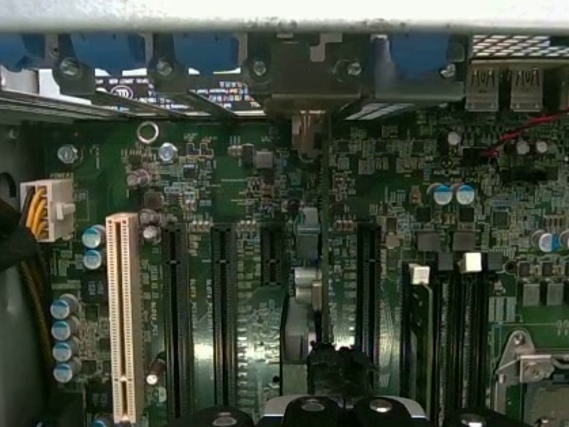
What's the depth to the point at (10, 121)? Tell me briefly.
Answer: About 8.2 inches from the camera.
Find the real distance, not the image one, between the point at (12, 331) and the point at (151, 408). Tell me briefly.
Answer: Best guess: 2.6 inches.
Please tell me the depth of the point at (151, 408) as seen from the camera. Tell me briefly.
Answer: 9.3 inches, roughly.
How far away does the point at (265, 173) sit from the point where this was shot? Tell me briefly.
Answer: It's 8.9 inches away.
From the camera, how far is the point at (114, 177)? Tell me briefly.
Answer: It's about 8.9 inches away.
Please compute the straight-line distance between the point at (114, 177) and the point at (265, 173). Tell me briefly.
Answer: Somewhere around 2.5 inches.
